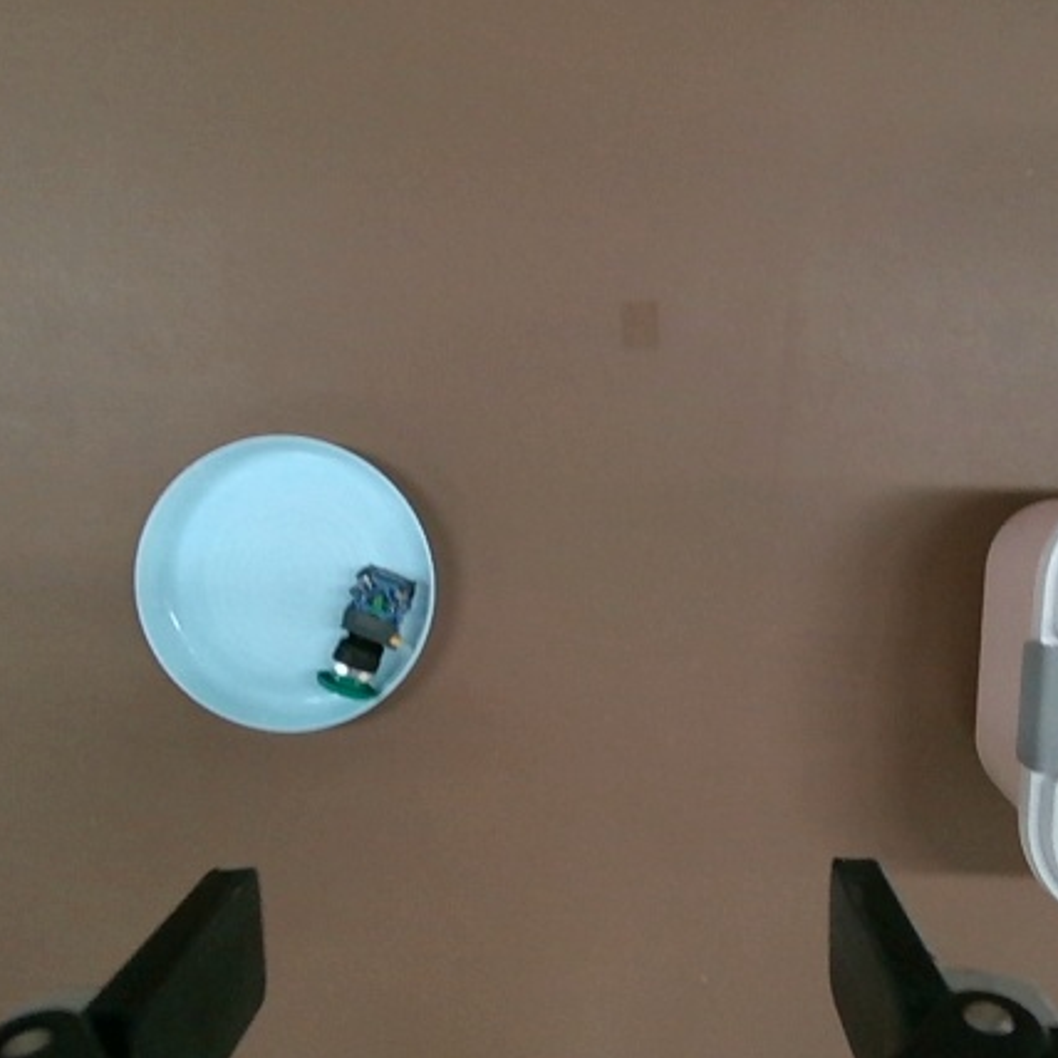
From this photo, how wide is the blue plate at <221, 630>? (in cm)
18.8 cm wide.
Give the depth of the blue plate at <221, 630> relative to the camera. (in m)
Close to 0.611 m.
